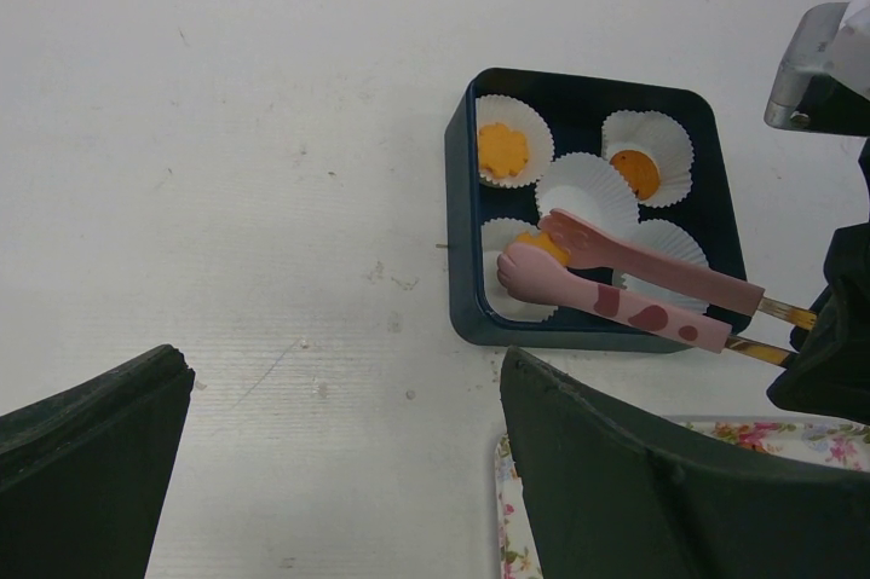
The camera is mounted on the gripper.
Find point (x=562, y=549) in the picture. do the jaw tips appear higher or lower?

Higher.

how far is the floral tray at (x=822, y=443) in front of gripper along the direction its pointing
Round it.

3 in.

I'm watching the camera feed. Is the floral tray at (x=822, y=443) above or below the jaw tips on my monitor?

Below.

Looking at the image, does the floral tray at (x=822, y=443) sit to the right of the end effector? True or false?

True.

